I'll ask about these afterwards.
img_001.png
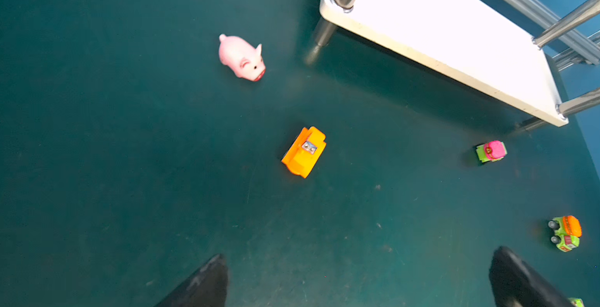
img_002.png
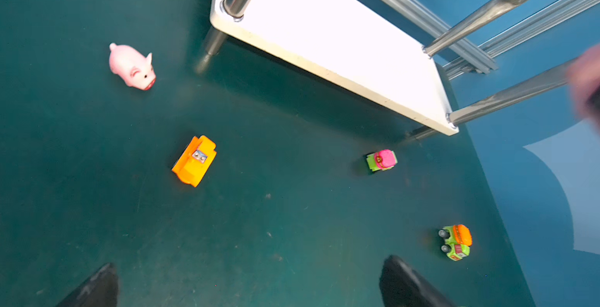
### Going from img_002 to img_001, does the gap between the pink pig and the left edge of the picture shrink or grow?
Grow.

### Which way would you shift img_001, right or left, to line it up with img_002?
Left.

